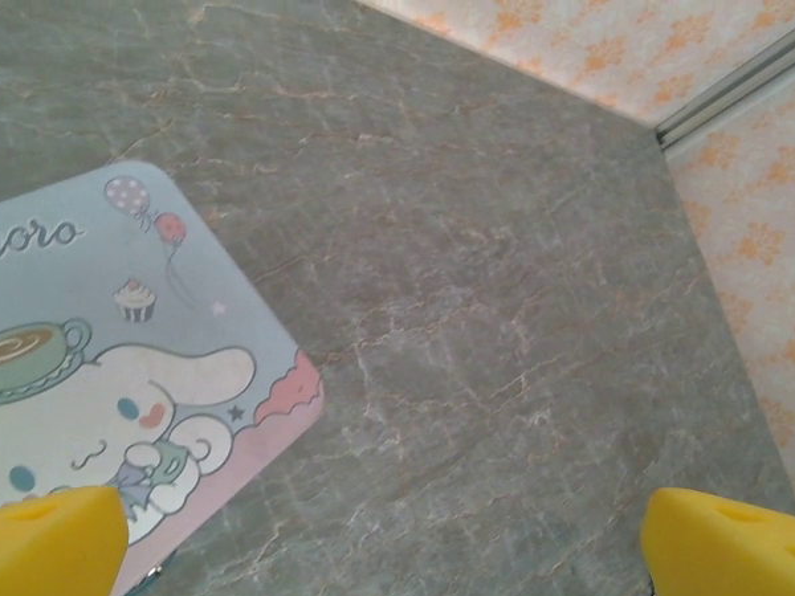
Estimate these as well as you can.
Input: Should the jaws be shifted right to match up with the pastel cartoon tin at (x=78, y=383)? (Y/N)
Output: N
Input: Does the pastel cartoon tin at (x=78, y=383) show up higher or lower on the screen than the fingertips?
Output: In the image, the pastel cartoon tin at (x=78, y=383) appears higher than the fingertips.
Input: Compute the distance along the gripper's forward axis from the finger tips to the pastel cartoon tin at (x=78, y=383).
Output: Still 0.072 m.
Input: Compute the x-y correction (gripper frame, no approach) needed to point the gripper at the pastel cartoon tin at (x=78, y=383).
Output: It's 0.099 m left and 0.020 m down in the gripper's frame.
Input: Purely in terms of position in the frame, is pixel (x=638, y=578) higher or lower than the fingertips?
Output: In the frame, pixel (x=638, y=578) appears lower than the fingertips.
